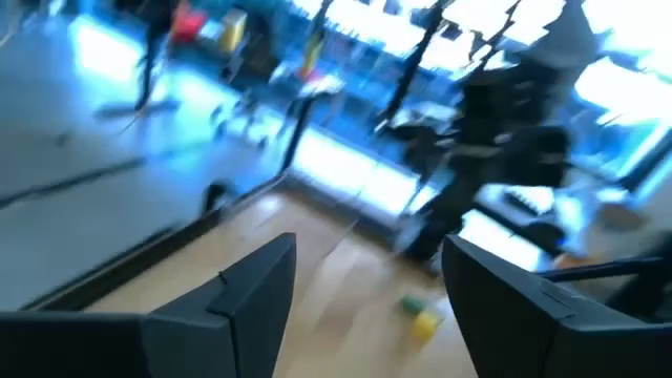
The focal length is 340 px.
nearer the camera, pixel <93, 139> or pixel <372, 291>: pixel <372, 291>
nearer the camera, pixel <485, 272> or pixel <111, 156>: pixel <485, 272>
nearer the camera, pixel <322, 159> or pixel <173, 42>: pixel <173, 42>
